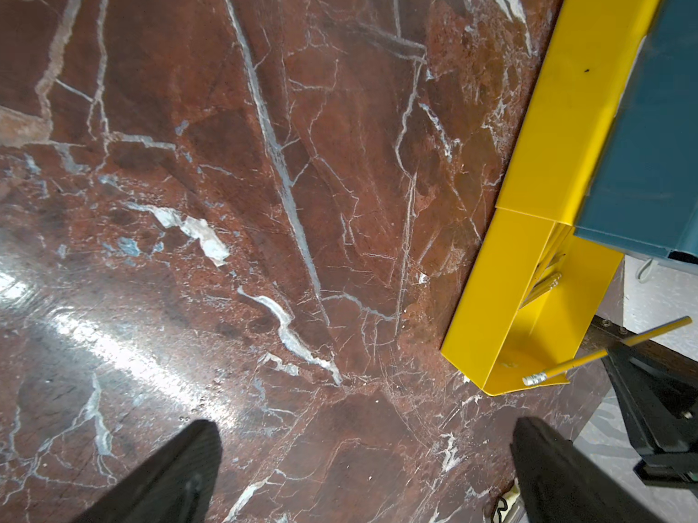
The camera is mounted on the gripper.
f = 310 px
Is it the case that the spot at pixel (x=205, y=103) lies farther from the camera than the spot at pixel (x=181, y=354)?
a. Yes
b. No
b
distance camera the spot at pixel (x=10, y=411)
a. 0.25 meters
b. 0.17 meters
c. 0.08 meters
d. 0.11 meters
b
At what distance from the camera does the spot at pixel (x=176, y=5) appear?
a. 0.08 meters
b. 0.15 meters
b
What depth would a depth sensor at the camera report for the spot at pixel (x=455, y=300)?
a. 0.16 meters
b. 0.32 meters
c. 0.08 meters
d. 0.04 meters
b
